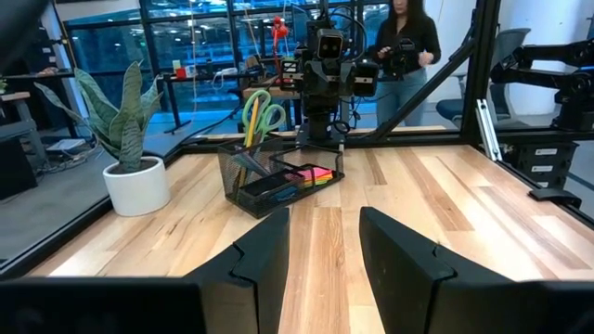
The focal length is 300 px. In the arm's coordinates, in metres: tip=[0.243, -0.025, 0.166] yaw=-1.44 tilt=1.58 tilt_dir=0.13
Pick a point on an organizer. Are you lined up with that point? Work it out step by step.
Organizer: at (278, 181)
Where the gripper would land if lowered vertically: below the picture
Offset right in the picture ≈ -0.051 m
Offset up in the picture ≈ 0.387 m
Picture right, in the arm's axes = (cos(yaw), sin(yaw)) = (cos(-1.44), sin(-1.44)) = (0.130, -0.991)
Picture up, in the arm's axes = (-sin(yaw), cos(yaw)) = (0.991, 0.130)
Move = offset right × picture right + offset up × picture up = -0.051 × (0.130, -0.991) + 0.387 × (0.991, 0.130) = (0.377, 0.101) m
New position = tip + move = (0.243, -0.025) + (0.377, 0.101) = (0.620, 0.076) m
Length of the move = √(0.377² + 0.101²) = 0.390 m
Lined up (within 0.02 m)? 0.390 ≥ 0.02, so no
